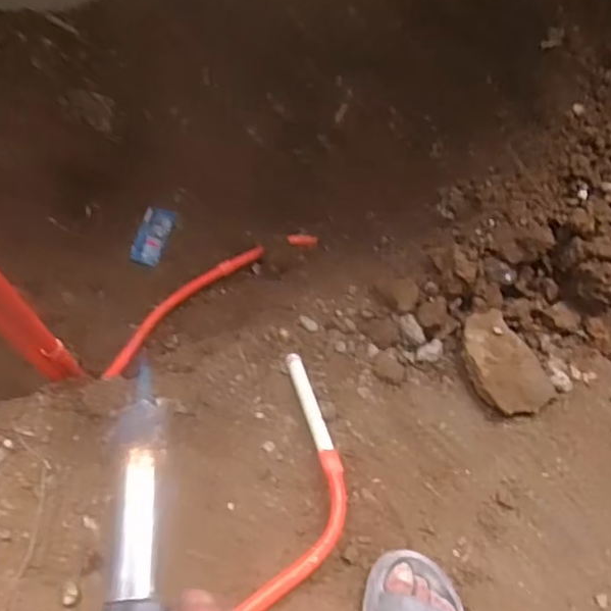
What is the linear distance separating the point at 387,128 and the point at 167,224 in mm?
445

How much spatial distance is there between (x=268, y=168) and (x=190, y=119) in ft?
0.564

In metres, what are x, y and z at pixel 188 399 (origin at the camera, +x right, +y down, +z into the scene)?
(-0.158, 0.126, 0.824)

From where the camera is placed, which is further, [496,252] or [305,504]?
[496,252]

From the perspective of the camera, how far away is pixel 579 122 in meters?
0.917

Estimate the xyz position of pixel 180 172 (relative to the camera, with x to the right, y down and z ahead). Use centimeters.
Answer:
(-23.7, -25.1, 114.8)

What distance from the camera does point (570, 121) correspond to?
91.7cm

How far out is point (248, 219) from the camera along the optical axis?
1160mm

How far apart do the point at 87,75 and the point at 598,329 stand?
976mm

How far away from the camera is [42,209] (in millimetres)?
1104

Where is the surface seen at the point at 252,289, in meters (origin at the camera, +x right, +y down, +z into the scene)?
(-0.097, -0.030, 1.110)

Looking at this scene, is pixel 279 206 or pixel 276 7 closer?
pixel 276 7

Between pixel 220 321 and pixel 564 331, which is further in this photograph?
pixel 220 321

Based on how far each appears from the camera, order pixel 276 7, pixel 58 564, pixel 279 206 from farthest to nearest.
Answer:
pixel 279 206 > pixel 276 7 > pixel 58 564

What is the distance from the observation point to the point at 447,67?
3.384 feet

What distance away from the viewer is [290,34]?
3.464 feet

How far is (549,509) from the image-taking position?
0.798 meters

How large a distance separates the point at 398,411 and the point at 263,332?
22.6 cm

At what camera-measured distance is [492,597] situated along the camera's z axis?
0.739 meters

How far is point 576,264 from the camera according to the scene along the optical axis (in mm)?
905

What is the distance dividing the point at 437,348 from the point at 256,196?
463 millimetres

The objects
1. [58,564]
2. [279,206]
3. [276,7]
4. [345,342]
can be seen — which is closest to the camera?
[58,564]

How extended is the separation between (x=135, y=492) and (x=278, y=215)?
94.8cm
